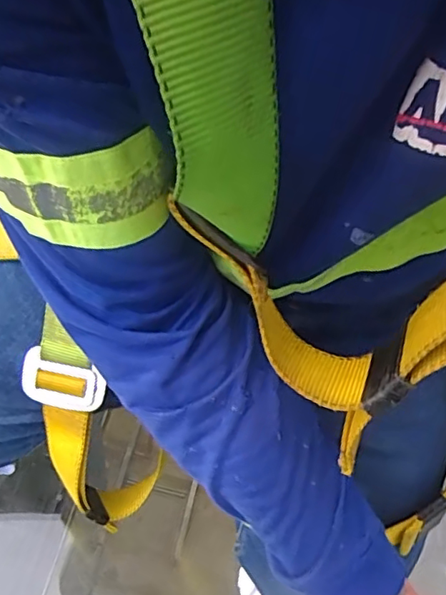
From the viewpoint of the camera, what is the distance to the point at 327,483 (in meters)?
0.34

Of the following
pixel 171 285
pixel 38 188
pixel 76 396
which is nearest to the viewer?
pixel 38 188

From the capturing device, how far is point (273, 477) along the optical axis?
1.063 ft

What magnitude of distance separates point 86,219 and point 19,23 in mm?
80

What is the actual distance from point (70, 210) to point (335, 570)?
0.811ft

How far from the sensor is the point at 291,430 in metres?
0.34

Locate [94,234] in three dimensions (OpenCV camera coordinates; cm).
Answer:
(-5.9, -2.7, 26.2)

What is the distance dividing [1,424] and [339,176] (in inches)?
15.21

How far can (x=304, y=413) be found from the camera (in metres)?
0.35

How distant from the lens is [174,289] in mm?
308

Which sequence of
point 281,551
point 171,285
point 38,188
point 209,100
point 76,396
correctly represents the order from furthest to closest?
point 76,396, point 281,551, point 171,285, point 38,188, point 209,100

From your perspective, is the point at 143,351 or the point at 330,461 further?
the point at 330,461

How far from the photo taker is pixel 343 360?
30.9 centimetres

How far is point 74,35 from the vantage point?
0.20 meters

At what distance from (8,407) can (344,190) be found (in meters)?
0.36

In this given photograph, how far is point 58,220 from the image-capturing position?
26.0 centimetres

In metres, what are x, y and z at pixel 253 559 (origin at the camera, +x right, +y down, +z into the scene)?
(0.027, 0.234, 0.485)

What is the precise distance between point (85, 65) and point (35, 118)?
2.7 centimetres

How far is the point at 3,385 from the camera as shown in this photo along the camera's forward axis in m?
0.47

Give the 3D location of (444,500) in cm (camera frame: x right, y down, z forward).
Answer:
(16.4, 15.2, 42.1)

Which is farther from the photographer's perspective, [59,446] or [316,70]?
[59,446]

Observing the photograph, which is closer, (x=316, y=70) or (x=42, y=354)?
(x=316, y=70)
